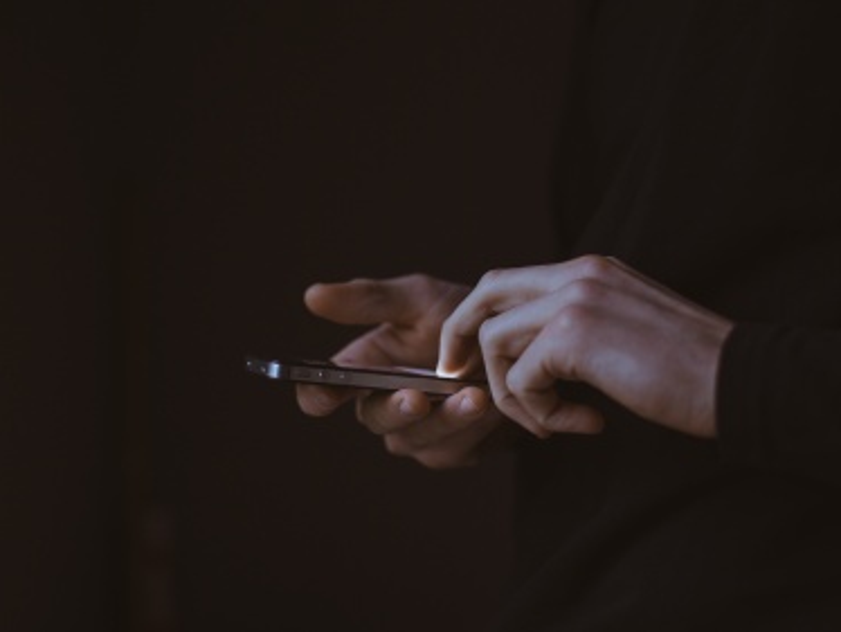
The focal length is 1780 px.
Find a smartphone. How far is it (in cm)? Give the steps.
Pixel: (358, 376)
Opposite edges: (246, 365), (486, 385)
Apparent size = √((486 - 246)² + (385 - 365)²) = 241 px
Actual size ≈ 11.3 cm
Depth = focal length · actual size / apparent size = 1780 · 11.3 / 241 = 83.5 cm
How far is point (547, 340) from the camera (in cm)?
72.5
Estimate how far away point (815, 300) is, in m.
0.728
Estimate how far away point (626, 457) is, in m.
0.793
